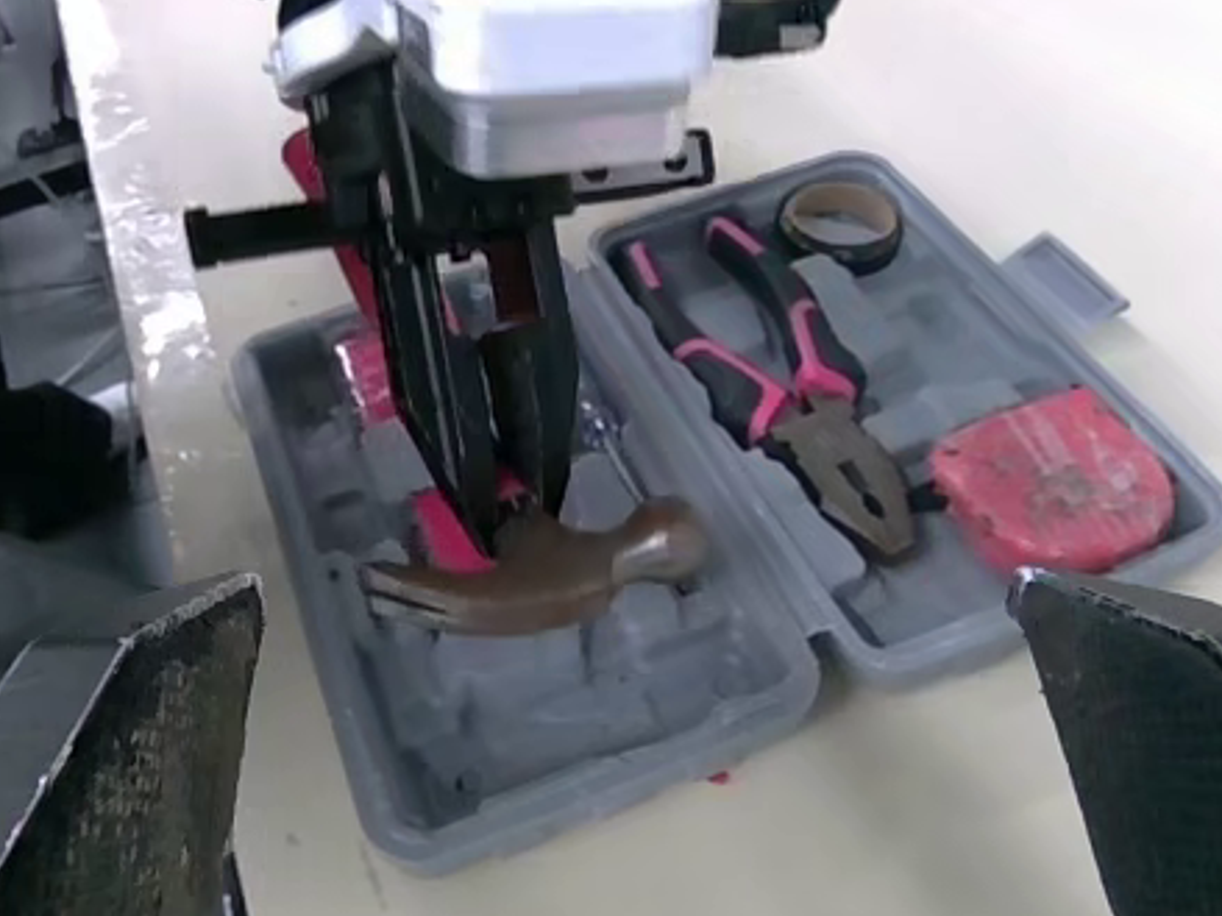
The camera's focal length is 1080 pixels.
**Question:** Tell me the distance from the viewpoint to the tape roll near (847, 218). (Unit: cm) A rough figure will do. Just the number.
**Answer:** 38

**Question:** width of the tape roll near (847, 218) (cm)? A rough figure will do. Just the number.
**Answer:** 4

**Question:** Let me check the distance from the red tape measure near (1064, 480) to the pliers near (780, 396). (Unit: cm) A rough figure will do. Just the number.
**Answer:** 8

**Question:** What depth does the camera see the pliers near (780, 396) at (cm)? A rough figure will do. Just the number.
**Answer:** 32

